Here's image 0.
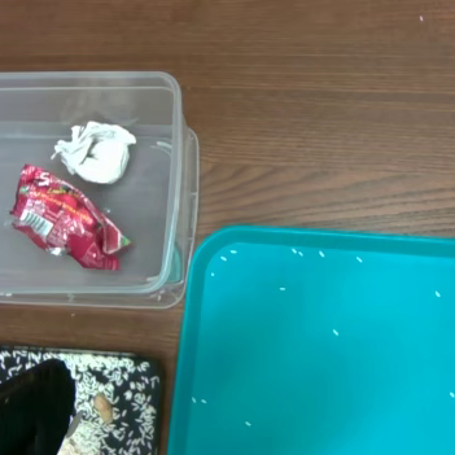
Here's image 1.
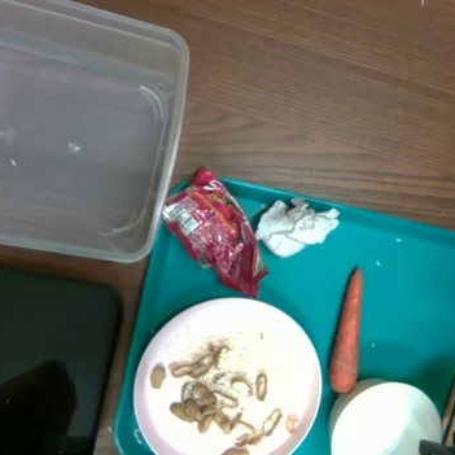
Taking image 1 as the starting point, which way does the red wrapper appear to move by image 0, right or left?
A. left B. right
A. left
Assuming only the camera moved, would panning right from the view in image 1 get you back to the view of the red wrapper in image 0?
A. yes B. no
A. yes
